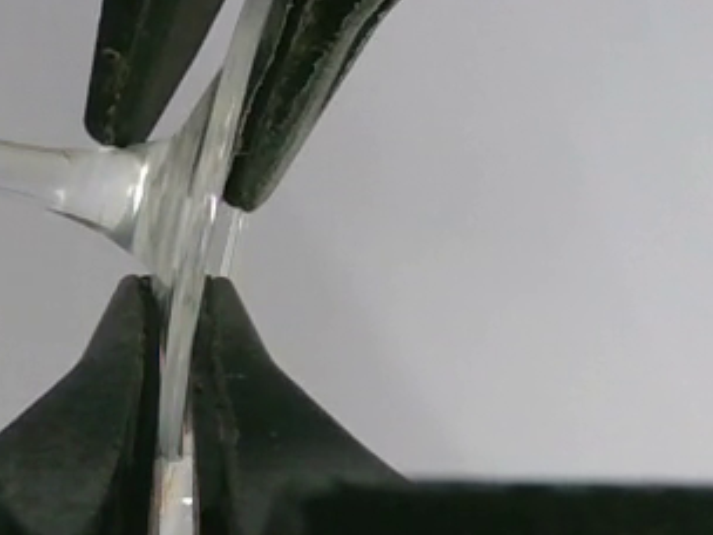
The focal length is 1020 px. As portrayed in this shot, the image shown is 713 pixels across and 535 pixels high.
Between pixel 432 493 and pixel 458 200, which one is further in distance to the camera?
pixel 458 200

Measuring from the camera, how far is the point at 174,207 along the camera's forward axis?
0.134 meters

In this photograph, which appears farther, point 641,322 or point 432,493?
point 641,322

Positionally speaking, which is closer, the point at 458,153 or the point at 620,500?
the point at 620,500

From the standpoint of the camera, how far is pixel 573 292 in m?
0.784

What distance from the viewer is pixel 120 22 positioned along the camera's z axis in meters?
0.128

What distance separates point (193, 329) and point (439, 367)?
65.7 cm

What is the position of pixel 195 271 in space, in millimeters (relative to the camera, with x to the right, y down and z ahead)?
(-21, 0, 132)

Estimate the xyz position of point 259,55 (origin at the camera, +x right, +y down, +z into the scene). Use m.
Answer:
(-0.013, -0.028, 0.130)

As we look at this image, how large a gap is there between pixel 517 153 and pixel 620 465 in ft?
0.768

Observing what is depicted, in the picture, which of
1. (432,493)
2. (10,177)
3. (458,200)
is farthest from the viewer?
(458,200)

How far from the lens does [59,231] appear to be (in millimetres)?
745

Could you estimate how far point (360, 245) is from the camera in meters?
0.769

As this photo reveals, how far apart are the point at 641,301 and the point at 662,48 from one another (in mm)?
195

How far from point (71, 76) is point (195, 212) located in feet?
2.206

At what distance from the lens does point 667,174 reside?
80.1 centimetres

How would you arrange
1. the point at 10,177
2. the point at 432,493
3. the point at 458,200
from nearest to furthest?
the point at 432,493 < the point at 10,177 < the point at 458,200

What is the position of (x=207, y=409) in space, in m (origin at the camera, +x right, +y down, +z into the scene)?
(-0.014, 0.013, 0.095)

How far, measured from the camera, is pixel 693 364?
0.788m

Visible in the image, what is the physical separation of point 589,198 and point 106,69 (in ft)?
2.273

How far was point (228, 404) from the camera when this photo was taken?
9.4cm

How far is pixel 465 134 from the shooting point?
0.787 m
